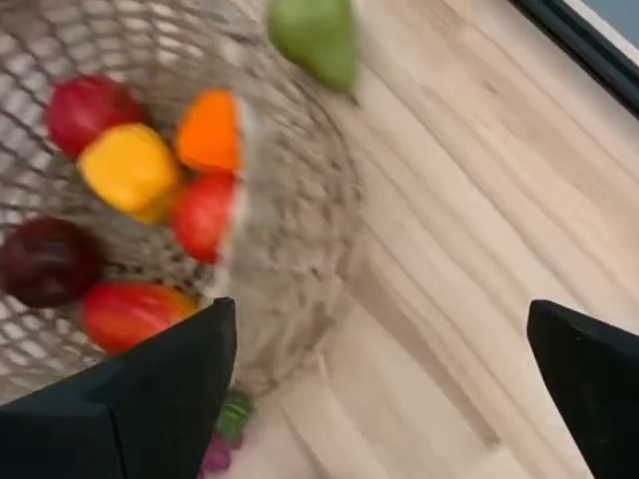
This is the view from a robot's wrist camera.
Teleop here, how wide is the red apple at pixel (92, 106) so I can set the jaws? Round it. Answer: Approx. 8 centimeters
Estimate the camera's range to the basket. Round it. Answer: Approx. 39 centimeters
